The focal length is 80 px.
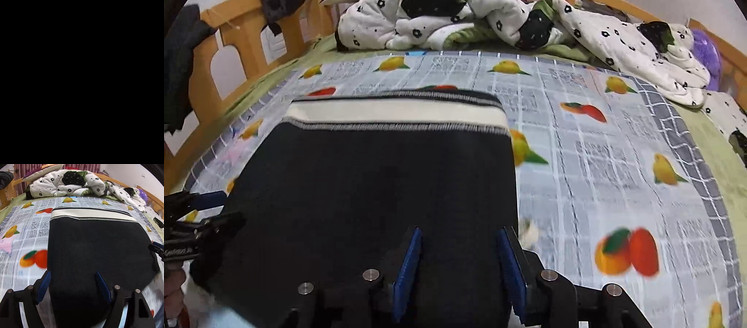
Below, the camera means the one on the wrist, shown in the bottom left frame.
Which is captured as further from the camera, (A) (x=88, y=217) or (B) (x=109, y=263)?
(A) (x=88, y=217)

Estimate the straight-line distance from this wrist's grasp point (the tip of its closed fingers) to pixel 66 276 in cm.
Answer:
1.8

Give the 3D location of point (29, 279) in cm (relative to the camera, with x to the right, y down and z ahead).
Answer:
(-10.5, 6.6, 12.0)

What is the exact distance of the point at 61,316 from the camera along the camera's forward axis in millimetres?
73

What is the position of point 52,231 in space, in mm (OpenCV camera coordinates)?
(-67, -34, 164)

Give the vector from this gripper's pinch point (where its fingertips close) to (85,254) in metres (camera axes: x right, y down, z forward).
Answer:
(0.020, -0.029, 0.012)

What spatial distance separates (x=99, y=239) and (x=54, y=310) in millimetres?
154

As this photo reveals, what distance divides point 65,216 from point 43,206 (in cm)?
24.1

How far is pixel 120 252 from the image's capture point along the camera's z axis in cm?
15.0

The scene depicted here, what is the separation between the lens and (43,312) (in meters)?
0.08

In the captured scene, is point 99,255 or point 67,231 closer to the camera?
point 99,255

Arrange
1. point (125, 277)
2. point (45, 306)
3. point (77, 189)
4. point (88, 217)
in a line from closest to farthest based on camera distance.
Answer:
point (45, 306) < point (125, 277) < point (88, 217) < point (77, 189)

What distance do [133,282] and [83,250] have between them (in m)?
0.12

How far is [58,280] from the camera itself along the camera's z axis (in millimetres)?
107

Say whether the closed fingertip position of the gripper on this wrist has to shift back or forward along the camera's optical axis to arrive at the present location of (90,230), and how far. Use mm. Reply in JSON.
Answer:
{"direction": "forward", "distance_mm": 48}

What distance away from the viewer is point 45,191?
41.0cm

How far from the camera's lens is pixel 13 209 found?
29.7 centimetres

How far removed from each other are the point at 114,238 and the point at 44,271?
17.1cm

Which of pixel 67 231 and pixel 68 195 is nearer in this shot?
pixel 67 231

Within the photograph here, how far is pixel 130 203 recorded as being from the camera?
0.59m

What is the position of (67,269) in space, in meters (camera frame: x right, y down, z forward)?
(-0.023, 0.038, 0.119)

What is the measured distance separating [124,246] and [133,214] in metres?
0.47

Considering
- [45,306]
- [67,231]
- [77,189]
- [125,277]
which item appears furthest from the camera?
[77,189]

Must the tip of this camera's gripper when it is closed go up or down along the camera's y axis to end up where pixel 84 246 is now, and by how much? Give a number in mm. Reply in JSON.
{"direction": "up", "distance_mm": 43}

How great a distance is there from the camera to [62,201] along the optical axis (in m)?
0.38

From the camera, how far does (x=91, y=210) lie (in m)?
0.21

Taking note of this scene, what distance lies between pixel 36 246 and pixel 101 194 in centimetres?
56.3
